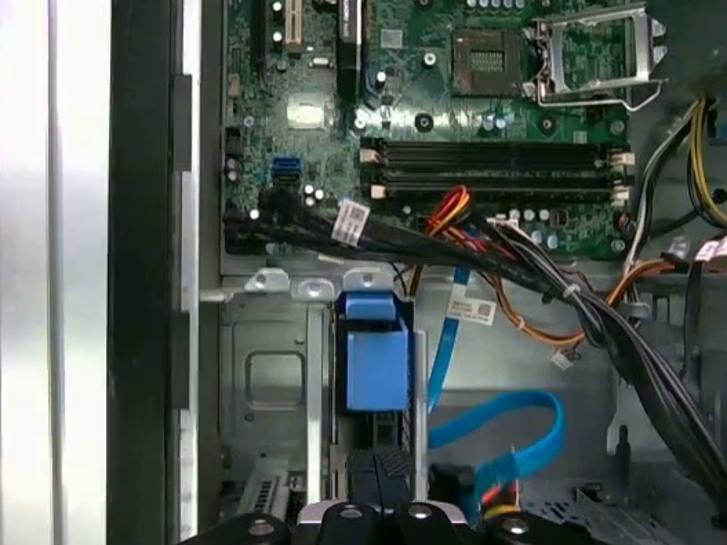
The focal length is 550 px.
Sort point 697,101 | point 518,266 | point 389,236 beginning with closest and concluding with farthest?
1. point 389,236
2. point 518,266
3. point 697,101

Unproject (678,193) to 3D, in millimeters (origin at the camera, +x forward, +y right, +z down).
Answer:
(348, 197, -49)

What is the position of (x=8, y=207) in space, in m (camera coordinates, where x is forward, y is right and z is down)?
(0.332, -0.223, -0.041)

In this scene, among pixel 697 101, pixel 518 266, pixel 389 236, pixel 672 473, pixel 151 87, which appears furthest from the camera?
pixel 697 101

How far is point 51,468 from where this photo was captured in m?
0.334

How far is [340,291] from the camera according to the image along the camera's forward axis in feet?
0.620

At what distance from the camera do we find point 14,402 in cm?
33.3

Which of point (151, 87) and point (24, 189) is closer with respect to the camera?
point (151, 87)

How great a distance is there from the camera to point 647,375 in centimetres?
24.0

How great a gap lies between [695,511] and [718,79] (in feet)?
0.734

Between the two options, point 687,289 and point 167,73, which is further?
point 687,289

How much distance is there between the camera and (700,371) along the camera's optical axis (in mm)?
344

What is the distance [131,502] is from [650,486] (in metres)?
0.287

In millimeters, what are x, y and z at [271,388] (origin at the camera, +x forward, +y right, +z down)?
(337, -57, 72)

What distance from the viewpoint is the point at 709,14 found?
27.7 centimetres

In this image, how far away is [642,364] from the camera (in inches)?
9.63

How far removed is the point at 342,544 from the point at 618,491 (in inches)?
12.12

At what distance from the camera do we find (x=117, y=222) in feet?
0.542

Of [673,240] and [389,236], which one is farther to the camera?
[673,240]

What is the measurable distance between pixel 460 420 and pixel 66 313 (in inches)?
9.85

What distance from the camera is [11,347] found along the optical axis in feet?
1.092

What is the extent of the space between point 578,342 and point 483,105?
0.506 ft

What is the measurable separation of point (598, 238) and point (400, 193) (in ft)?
0.414
